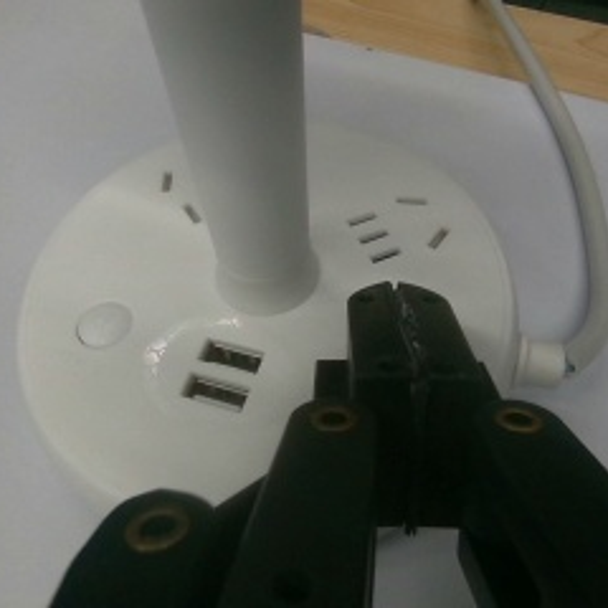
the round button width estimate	1.2 centimeters
